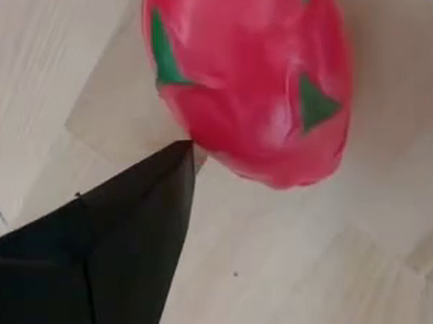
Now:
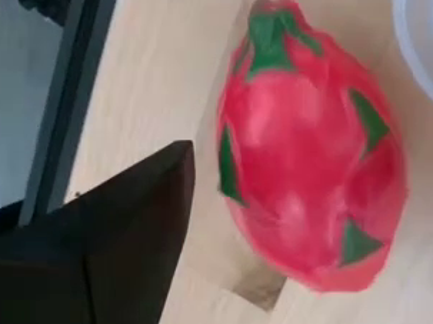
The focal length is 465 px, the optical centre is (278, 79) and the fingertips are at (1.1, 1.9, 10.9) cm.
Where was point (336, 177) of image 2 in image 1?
[282, 33]
